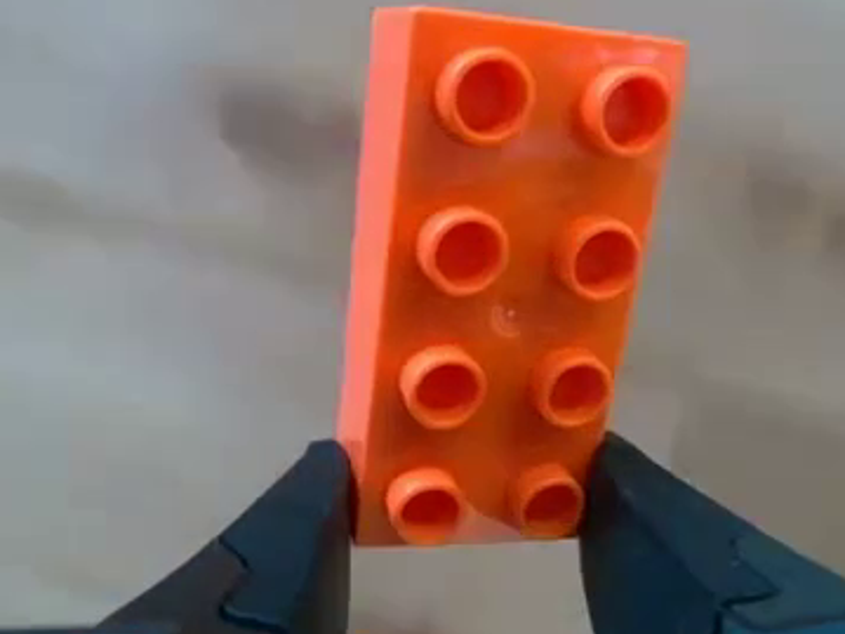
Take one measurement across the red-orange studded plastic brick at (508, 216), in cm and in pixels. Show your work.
True size ≈ 5.9 cm
Edge pixels: (471, 541), (531, 22)
Size in pixels = √((531 − 471)² + (541 − 22)²) = 522 px
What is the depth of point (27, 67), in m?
0.172
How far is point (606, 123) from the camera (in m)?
0.081
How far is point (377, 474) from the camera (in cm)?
9.0
